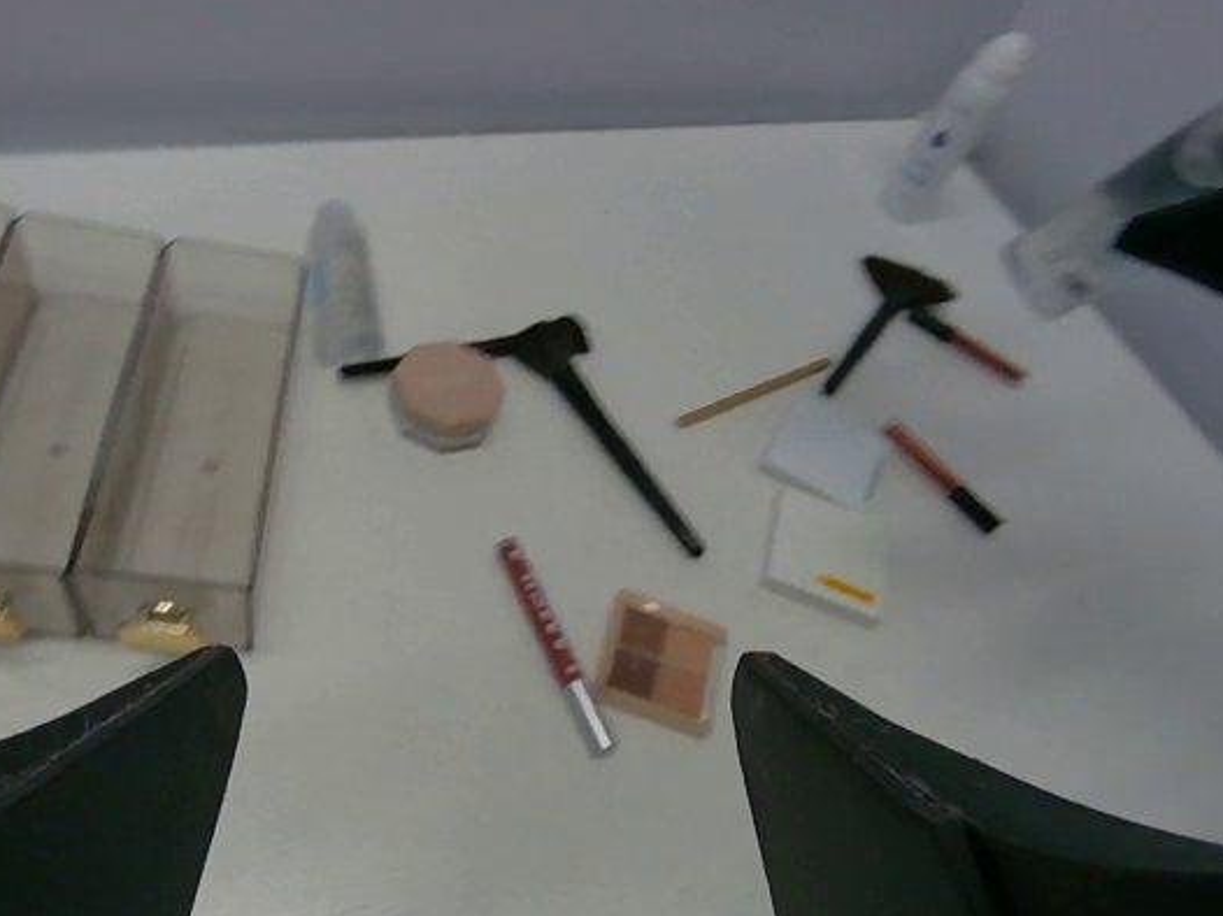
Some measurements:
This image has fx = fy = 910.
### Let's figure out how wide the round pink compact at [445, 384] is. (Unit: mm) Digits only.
64

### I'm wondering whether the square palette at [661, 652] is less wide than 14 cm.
Yes

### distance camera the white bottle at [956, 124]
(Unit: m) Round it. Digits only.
0.71

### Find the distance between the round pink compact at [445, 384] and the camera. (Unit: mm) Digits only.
536

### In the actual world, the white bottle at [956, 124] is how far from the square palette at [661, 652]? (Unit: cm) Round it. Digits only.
52

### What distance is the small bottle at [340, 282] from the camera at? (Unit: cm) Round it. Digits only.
57

